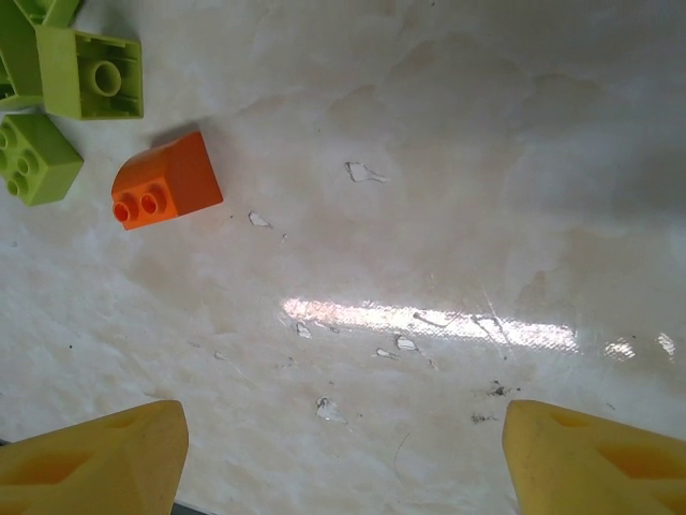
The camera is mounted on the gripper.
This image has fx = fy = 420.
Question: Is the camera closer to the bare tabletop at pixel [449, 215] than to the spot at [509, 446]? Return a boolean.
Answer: False

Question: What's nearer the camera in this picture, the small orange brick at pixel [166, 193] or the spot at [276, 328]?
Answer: The small orange brick at pixel [166, 193]

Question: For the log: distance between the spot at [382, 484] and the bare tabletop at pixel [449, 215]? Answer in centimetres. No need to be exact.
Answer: 14 centimetres

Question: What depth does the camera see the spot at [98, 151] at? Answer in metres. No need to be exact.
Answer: 0.21 metres

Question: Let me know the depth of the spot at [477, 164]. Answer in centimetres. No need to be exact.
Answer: 14 centimetres

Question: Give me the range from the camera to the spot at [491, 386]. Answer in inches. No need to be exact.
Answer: 7 inches

